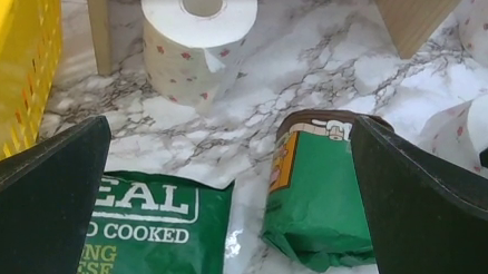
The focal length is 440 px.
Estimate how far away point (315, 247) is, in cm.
35.4
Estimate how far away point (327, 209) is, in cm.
34.6
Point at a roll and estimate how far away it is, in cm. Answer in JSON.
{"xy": [197, 5], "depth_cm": 42.8}
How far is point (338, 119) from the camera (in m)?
0.392
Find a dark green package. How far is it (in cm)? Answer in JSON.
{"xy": [314, 218], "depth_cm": 34.2}
